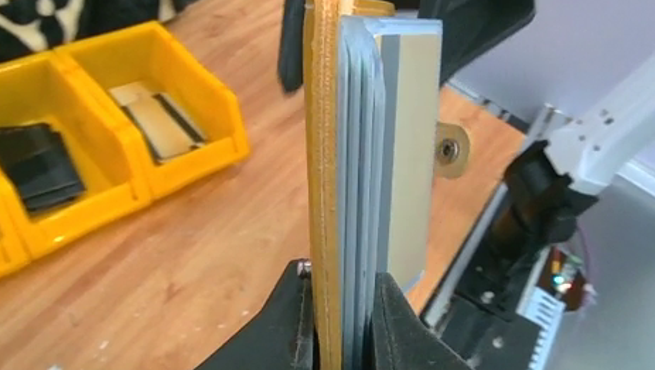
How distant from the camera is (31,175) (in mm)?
591

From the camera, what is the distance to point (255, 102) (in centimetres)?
75.9

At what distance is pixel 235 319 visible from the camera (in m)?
0.56

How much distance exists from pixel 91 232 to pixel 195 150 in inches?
4.98

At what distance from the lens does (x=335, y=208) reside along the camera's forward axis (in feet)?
0.34

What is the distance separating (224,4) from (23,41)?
12.90 inches

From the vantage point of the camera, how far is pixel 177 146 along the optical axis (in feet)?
2.19

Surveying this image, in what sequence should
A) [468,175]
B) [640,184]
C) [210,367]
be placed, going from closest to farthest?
[210,367] → [468,175] → [640,184]

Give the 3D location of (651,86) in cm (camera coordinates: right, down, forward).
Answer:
(28.7, -8.7, 53.0)

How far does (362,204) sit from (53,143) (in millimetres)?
589

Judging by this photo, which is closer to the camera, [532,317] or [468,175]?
[532,317]

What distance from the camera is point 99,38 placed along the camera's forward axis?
0.65 m

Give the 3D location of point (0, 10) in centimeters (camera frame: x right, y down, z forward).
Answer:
(-30.5, -16.3, 58.4)

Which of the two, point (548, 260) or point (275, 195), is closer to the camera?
point (275, 195)

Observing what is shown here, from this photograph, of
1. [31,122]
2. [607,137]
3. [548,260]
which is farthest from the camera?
[548,260]

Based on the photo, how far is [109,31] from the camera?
69.9 cm

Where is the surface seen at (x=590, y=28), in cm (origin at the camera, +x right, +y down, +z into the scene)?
(36.0, -21.3, 82.4)

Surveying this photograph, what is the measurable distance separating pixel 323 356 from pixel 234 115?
554 mm

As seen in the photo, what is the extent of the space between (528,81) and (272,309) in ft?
2.89

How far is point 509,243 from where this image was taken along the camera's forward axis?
26.58 inches

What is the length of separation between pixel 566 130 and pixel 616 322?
25.1 cm

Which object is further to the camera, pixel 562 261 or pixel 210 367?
pixel 562 261

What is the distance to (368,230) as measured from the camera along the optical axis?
0.11m
